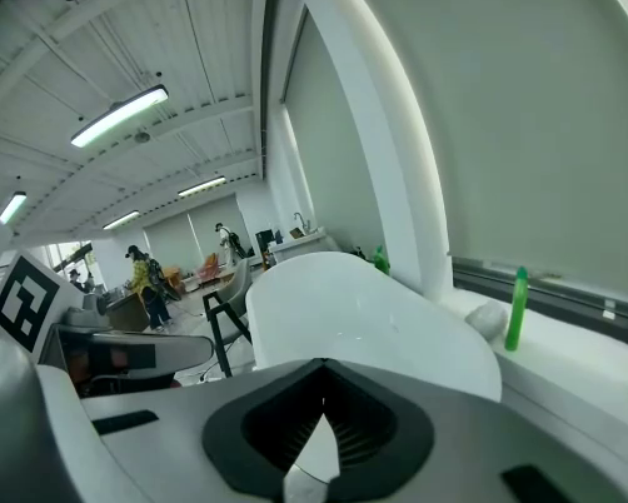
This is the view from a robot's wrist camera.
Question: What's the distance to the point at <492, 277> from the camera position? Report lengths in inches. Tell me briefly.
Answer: Relative to the camera, the point at <492, 277> sits at a depth of 25.3 in.

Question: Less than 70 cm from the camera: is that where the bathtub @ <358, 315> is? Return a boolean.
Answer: false

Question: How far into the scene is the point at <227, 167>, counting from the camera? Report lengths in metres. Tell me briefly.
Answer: Seen from the camera, the point at <227, 167> lies at a depth of 4.081 m.

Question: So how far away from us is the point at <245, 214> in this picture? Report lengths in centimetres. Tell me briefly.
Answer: Along the camera's viewing axis, the point at <245, 214> is 450.1 cm out.

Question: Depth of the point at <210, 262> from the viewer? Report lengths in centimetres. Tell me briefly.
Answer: Looking through the camera, the point at <210, 262> is about 416.2 cm away.

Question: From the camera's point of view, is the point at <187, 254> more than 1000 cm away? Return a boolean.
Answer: false

